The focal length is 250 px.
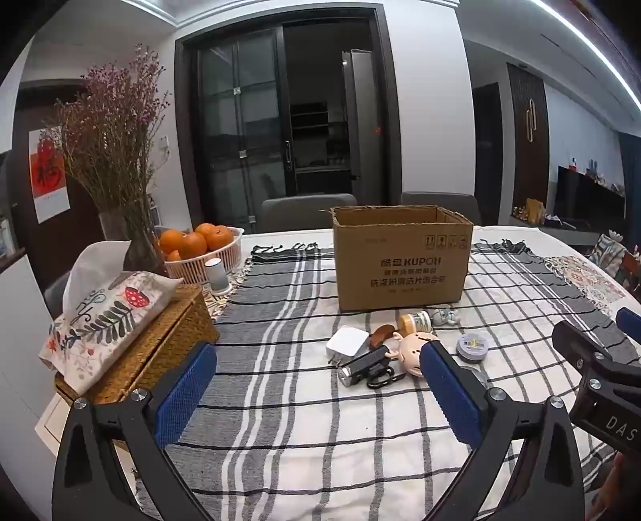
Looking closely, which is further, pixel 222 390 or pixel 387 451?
pixel 222 390

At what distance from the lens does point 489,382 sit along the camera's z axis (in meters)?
0.24

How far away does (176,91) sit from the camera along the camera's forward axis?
1.23 m

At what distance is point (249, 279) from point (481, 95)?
3.79 meters

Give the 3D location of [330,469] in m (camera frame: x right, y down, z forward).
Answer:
(0.012, 0.194, 0.186)

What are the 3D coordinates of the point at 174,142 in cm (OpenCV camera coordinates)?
(-106.7, -96.5, 142.3)

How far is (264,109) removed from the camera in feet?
4.66

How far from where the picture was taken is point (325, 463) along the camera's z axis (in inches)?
7.58

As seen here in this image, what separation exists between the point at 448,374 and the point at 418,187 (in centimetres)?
169.8

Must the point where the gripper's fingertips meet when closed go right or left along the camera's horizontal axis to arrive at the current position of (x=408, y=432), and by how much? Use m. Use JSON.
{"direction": "right", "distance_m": 0.098}

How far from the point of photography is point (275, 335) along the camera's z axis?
0.38m

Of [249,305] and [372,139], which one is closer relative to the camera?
[249,305]

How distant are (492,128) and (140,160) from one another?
3.62m

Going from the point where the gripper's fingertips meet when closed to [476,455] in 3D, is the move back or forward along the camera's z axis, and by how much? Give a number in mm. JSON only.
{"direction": "back", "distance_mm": 90}

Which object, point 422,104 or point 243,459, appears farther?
point 422,104

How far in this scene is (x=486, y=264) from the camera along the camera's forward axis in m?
0.53

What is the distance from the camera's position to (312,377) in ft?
0.99

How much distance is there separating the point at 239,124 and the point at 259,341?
1.68 metres

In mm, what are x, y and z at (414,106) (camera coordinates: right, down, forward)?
(639, -1097, 1266)

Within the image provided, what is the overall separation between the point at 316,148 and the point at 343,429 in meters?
3.07

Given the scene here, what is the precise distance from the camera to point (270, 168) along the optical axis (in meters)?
1.63

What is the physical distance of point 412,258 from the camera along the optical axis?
366 mm

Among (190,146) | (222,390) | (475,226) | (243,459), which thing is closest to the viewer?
(243,459)

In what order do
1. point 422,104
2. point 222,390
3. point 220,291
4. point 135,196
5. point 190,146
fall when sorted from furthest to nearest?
point 190,146
point 422,104
point 220,291
point 135,196
point 222,390

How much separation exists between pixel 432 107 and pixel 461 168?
477 millimetres

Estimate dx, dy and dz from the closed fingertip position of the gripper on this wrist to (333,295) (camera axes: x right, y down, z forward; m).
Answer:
(0.031, 0.010, 0.340)

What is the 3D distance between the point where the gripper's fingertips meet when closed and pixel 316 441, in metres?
0.17
